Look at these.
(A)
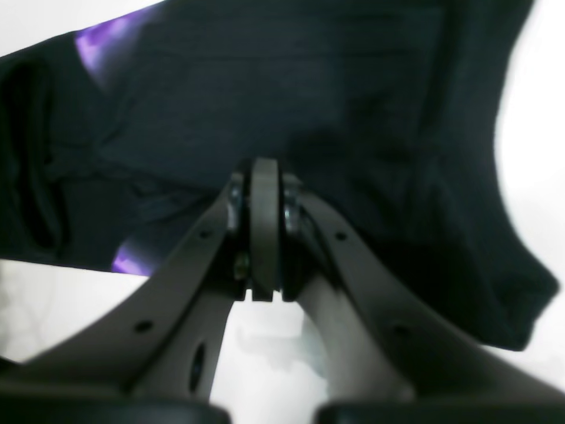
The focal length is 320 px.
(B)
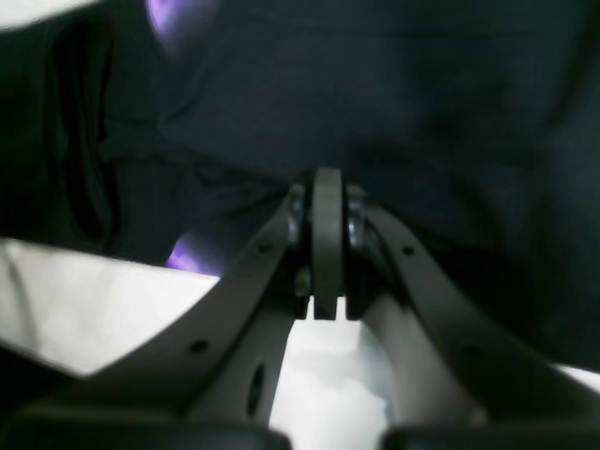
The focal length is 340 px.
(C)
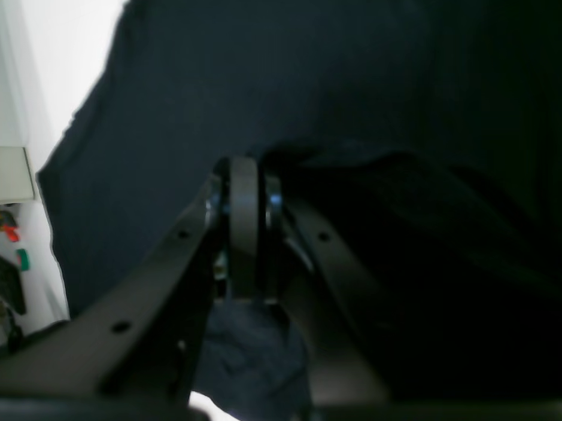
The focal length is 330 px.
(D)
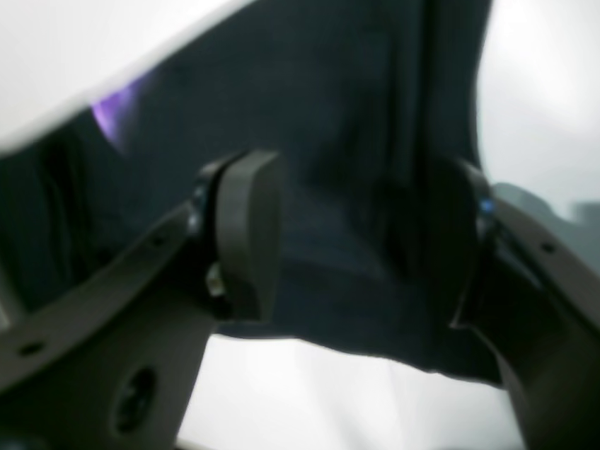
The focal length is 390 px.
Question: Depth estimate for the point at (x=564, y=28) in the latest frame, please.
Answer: 0.146 meters or so.

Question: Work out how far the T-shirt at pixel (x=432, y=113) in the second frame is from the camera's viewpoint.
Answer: Looks like 0.153 meters.

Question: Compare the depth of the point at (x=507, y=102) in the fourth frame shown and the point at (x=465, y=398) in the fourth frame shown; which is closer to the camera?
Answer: The point at (x=507, y=102) in the fourth frame shown is closer.

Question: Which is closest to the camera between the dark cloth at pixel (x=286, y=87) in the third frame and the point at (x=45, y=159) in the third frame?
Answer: The dark cloth at pixel (x=286, y=87) in the third frame sits closer.

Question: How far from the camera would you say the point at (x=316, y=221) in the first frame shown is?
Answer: 0.089 meters from the camera.

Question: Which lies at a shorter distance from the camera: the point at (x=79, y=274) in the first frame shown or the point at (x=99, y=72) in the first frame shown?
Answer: The point at (x=99, y=72) in the first frame shown, by the look of it.

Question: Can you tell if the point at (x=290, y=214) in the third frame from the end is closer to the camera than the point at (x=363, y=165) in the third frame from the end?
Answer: Yes

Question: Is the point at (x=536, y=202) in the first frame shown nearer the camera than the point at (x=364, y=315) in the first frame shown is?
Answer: No

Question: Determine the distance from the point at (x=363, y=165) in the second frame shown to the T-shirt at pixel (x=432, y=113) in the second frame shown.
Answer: Estimated: 0.040 meters.

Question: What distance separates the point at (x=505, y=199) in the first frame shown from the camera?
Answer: Looks like 0.158 meters.

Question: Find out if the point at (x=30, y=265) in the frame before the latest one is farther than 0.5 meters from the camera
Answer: Yes

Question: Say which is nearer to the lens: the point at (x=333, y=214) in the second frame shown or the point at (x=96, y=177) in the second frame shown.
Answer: That would be the point at (x=333, y=214) in the second frame shown.

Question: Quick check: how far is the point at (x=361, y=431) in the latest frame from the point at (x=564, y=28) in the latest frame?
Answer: Just about 0.248 meters.

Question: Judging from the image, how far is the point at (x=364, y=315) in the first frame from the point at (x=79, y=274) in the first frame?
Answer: Roughly 0.294 meters.

